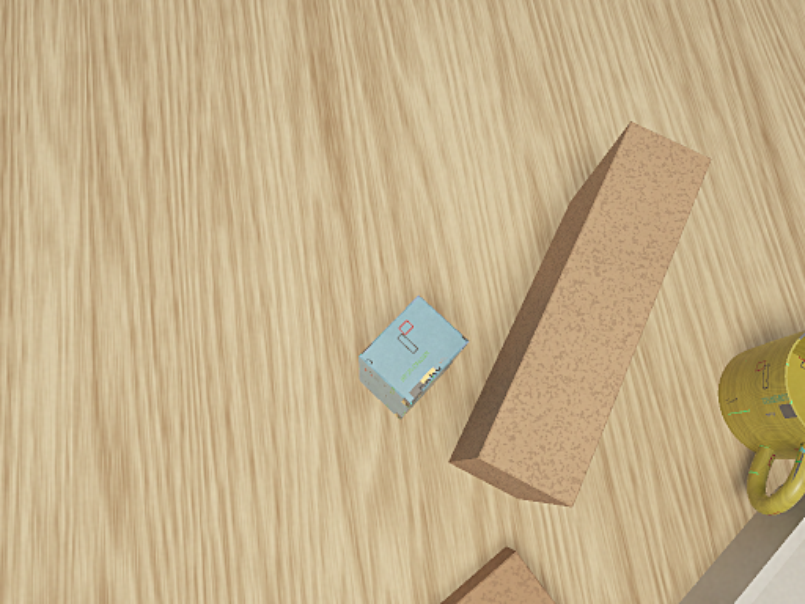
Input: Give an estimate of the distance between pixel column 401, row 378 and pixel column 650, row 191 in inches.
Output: 6.4
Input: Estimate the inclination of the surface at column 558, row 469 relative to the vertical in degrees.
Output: 90
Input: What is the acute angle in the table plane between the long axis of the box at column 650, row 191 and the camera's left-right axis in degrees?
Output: 63
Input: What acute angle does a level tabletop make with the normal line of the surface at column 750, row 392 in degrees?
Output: 1
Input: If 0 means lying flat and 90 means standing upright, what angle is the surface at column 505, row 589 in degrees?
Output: 0
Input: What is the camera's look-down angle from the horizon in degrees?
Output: 74
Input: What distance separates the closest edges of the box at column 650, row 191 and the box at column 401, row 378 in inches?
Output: 1.0
